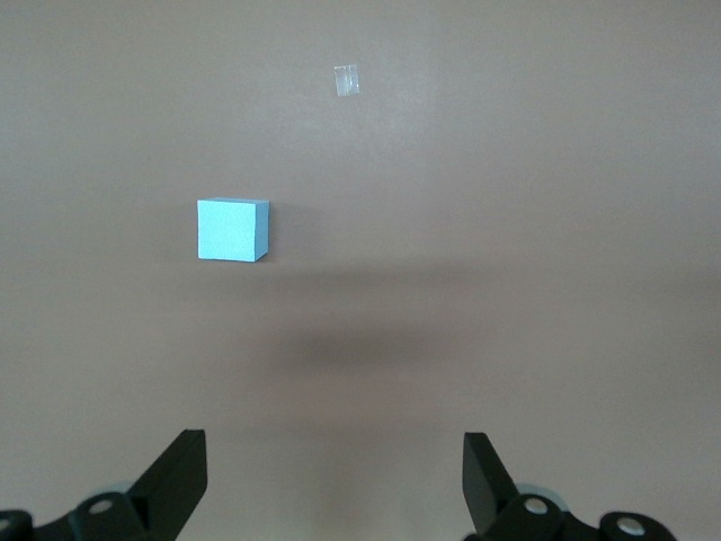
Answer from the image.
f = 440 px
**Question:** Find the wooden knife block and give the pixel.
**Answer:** not in the image

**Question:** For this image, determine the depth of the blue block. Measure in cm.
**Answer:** 44.8 centimetres

